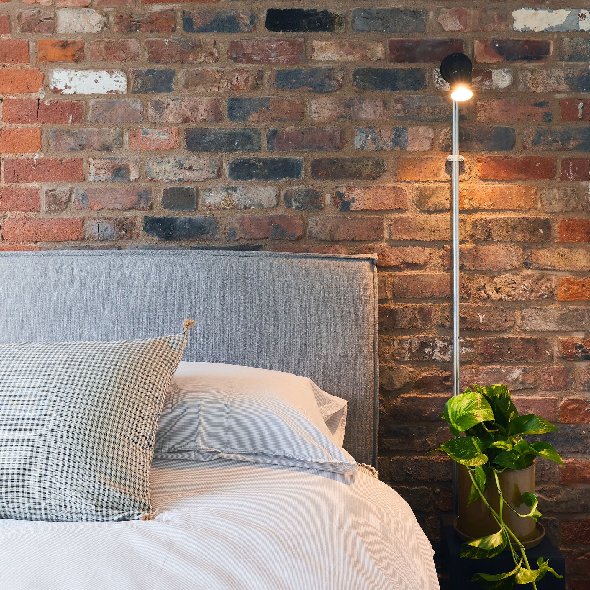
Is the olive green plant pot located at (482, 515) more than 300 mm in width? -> no
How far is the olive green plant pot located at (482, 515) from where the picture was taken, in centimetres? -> 144
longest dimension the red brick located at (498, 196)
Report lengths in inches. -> 9
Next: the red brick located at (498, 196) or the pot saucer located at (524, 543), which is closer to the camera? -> pot saucer
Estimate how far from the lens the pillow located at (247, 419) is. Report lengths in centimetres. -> 127
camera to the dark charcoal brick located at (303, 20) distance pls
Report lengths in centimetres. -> 173
